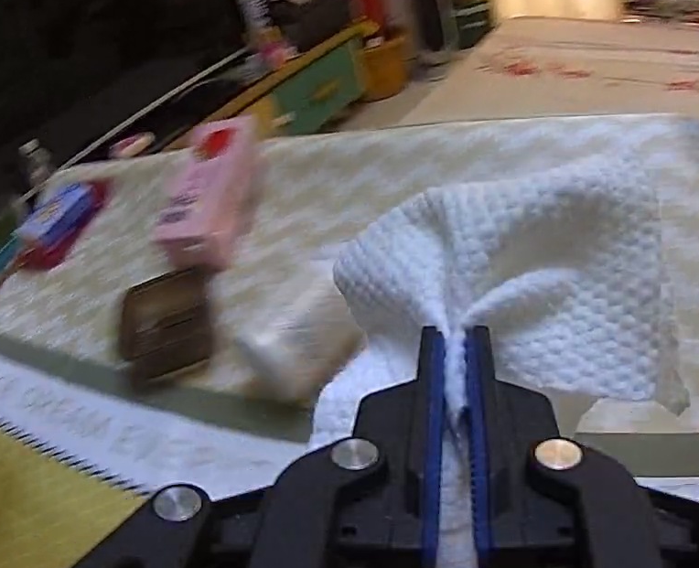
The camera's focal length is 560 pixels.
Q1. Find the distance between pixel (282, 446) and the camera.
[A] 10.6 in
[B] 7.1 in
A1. A

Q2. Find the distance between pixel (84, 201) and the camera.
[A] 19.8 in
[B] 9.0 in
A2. A

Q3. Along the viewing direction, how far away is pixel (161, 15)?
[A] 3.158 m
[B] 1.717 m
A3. B

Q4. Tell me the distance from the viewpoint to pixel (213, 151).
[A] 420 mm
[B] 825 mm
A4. A

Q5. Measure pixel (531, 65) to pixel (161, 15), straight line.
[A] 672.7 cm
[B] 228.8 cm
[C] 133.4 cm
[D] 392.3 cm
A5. C

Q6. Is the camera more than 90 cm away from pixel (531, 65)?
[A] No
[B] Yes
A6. B

